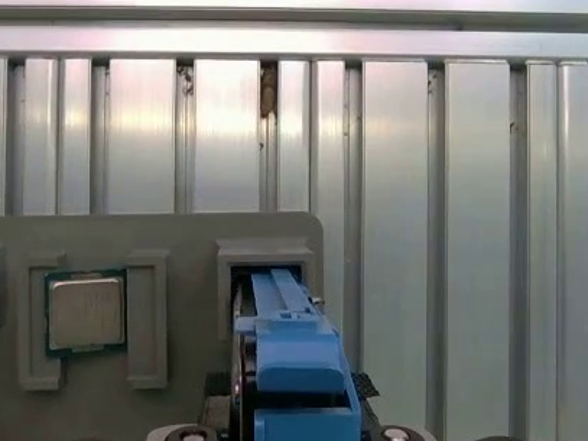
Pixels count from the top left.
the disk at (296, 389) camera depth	12.6cm.
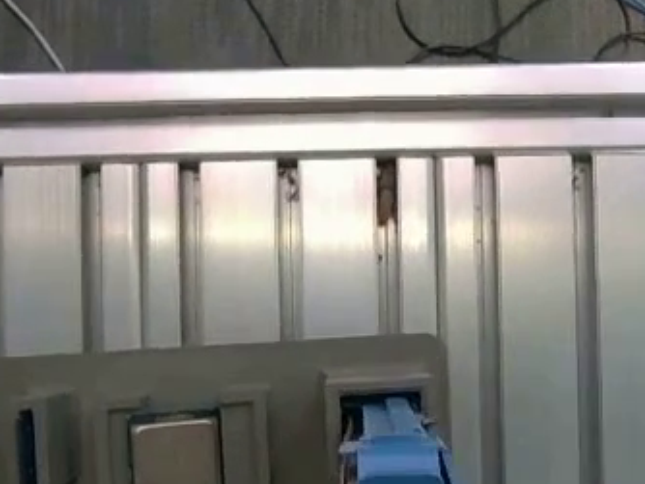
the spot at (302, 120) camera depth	31.8cm.
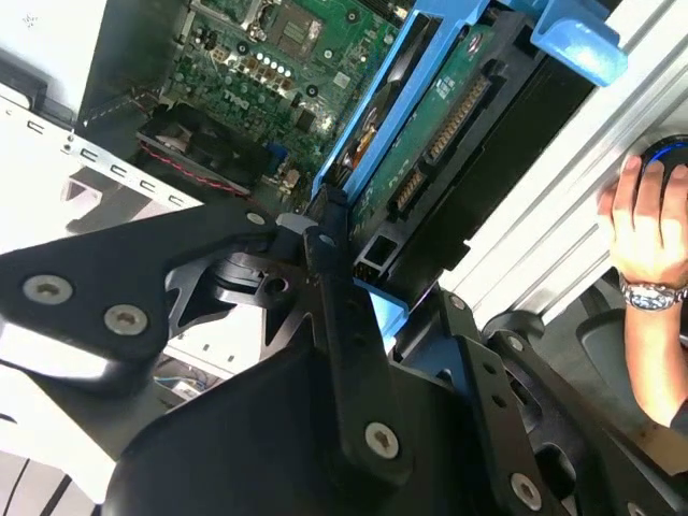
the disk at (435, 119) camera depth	11.2cm.
